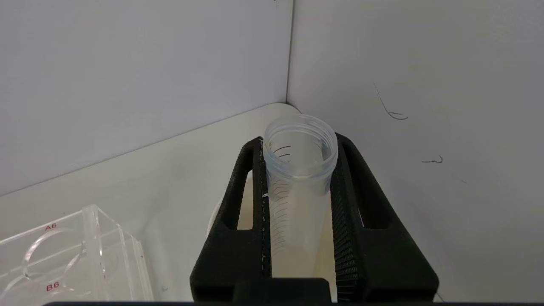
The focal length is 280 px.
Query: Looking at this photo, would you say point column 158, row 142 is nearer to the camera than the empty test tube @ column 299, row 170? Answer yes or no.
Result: No
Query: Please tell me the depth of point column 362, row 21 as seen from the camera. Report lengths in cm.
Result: About 18.0 cm.
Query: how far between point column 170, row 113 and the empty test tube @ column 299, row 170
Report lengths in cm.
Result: ~20.5 cm
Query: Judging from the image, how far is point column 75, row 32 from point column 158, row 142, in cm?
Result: The distance is about 12.9 cm.
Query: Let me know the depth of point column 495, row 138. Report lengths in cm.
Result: Roughly 13.2 cm from the viewpoint.
